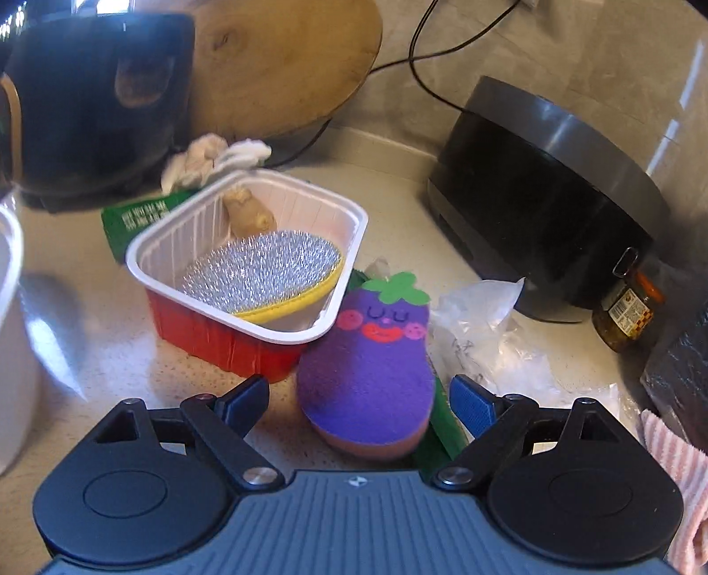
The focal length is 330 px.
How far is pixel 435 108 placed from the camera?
1.747 ft

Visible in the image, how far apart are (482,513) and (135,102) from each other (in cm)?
30.9

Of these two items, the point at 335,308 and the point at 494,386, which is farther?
the point at 494,386

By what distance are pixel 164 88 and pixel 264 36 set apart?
0.189 metres

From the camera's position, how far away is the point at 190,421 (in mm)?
72

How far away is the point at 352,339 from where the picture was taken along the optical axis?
0.167m

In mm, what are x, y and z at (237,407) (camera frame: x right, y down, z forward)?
(-36, 37, 94)

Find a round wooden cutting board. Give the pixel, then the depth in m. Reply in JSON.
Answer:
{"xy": [284, 57], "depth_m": 0.334}

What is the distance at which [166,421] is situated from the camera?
74mm

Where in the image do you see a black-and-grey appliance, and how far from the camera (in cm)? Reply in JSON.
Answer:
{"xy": [550, 204], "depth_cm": 30.1}

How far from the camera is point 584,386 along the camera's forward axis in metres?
0.290

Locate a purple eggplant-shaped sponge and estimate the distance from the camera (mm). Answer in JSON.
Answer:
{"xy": [368, 368], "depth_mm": 155}

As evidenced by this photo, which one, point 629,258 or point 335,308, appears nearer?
point 335,308

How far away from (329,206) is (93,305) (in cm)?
19.4

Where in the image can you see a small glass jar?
(626, 315)

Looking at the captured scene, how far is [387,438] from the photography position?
132 mm

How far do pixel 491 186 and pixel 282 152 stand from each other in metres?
0.270

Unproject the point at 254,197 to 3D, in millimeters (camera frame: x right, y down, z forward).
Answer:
(-78, -72, 248)

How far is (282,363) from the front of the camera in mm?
168

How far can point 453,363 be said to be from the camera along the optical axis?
217mm

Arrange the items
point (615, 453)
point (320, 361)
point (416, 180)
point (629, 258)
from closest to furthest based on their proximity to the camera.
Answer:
point (615, 453) → point (320, 361) → point (629, 258) → point (416, 180)

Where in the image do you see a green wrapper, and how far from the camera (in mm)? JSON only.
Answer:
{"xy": [439, 426], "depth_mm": 169}
